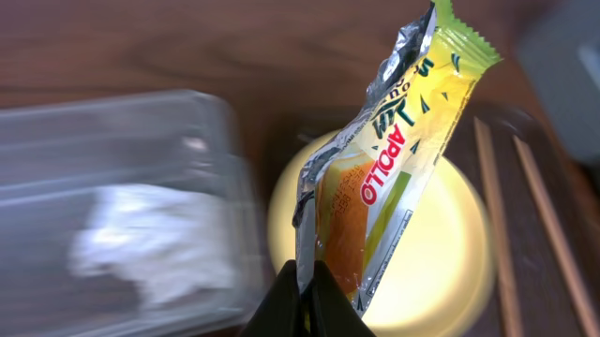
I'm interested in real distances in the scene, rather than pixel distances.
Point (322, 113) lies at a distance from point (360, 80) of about 63 millimetres.
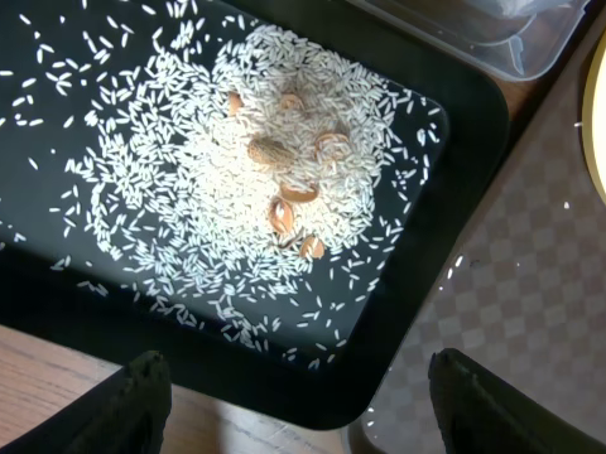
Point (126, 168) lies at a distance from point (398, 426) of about 220 millimetres.
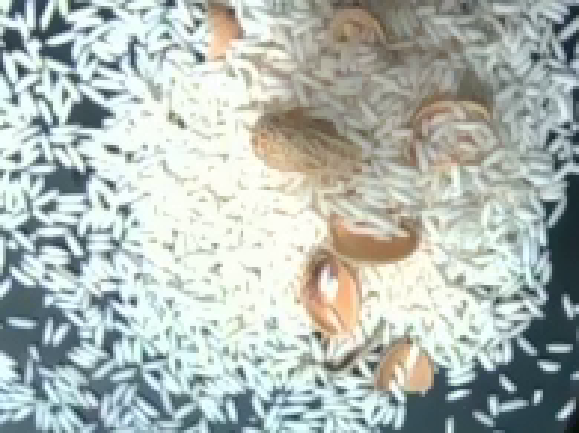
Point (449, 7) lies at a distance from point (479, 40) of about 9 millimetres.
